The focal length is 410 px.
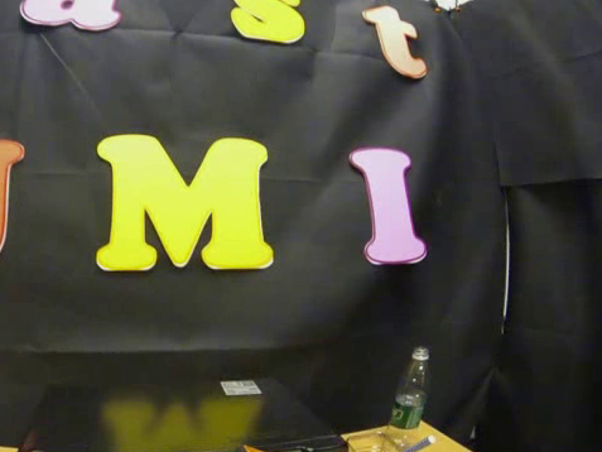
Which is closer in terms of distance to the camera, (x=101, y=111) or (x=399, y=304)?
(x=101, y=111)

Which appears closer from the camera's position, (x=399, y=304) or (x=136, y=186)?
(x=136, y=186)

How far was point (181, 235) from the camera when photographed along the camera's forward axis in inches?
28.25

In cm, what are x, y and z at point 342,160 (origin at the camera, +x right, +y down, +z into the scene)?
(10.0, -16.3, 90.1)

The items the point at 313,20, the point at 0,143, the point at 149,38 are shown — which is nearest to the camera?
the point at 0,143

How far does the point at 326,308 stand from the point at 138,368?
38.9cm

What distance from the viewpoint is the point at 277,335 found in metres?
0.748

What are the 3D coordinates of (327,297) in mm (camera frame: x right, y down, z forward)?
(57, 158, 806)

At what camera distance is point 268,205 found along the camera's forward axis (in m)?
0.808

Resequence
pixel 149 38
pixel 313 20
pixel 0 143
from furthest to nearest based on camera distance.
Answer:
pixel 313 20
pixel 149 38
pixel 0 143

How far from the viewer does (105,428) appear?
12.16 inches

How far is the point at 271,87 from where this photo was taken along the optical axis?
866mm

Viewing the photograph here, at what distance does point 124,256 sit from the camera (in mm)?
660

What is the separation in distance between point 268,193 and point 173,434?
0.577 m

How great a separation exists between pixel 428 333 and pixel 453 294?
11.9cm

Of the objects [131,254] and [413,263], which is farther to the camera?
[413,263]

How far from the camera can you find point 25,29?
0.620 m

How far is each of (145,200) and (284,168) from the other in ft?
0.983

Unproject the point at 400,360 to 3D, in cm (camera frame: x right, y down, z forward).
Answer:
(24.9, 32.5, 86.5)

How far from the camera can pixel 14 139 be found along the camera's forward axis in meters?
0.592

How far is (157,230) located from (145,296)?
0.455ft

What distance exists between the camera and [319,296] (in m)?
0.800

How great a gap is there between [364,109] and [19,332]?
937mm
